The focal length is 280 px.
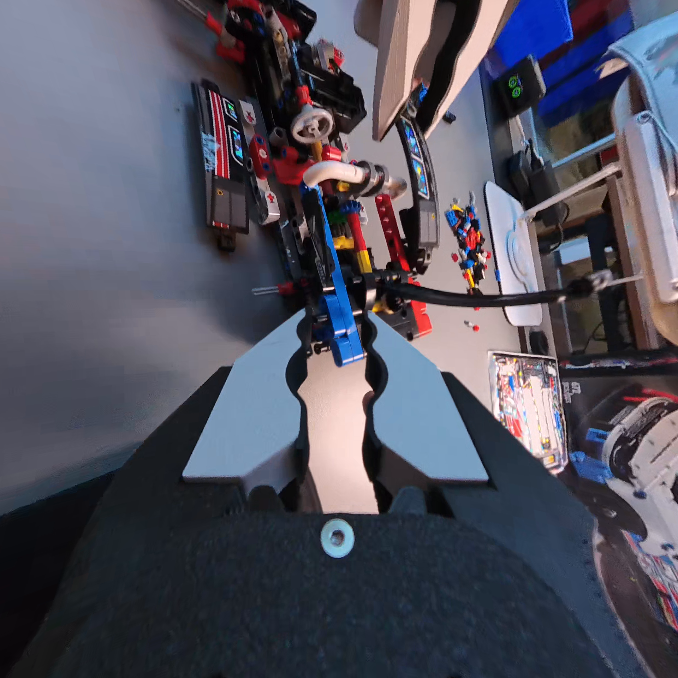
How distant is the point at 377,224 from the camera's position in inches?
10.17

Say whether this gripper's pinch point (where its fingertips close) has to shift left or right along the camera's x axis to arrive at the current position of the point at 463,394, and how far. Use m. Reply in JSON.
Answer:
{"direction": "right", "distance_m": 0.037}

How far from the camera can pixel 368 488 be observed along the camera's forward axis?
0.686ft

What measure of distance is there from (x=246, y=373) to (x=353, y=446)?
0.138 m

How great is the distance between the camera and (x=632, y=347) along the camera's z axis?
4.253 feet

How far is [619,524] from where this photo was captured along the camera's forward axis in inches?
15.47

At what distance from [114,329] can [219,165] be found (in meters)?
0.101

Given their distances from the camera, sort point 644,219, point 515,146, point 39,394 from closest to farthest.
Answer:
point 39,394 → point 644,219 → point 515,146

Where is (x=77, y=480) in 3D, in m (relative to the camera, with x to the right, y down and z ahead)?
(-0.105, 0.057, 0.115)

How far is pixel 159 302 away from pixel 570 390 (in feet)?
1.855

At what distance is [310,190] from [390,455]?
5.36 inches

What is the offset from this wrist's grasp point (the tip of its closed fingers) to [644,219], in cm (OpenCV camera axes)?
(34.8, -12.1, 17.1)

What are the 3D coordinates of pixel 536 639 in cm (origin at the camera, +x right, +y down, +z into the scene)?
(2.7, 4.1, 3.9)

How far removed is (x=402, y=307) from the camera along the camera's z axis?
0.174m

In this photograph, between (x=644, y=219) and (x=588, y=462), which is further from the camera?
(x=588, y=462)

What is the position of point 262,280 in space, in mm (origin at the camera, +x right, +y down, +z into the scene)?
(-48, -37, 179)

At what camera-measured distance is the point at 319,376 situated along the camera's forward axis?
0.642ft

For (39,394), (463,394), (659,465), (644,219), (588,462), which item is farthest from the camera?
(588,462)

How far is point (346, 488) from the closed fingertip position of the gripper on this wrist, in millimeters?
125

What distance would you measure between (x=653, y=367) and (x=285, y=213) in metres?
0.534

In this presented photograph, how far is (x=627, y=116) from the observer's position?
1.088 ft

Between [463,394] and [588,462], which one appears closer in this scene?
[463,394]

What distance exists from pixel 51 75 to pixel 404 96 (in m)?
0.168

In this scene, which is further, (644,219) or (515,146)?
(515,146)

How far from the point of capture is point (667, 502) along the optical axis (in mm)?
362

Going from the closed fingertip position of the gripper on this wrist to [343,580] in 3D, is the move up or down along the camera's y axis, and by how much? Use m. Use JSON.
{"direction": "down", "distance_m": 0.052}

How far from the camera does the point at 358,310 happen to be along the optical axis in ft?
0.503
